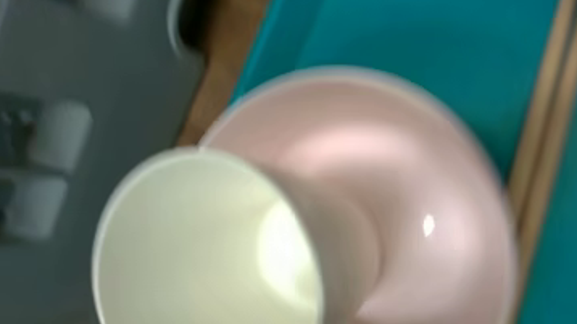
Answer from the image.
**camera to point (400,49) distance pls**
0.212 metres.

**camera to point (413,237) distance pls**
0.199 metres.

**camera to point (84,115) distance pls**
0.208 metres.

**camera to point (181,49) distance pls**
0.234 metres.

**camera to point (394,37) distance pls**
0.214 metres.

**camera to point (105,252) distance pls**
0.158 metres.

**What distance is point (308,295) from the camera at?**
0.192 metres.

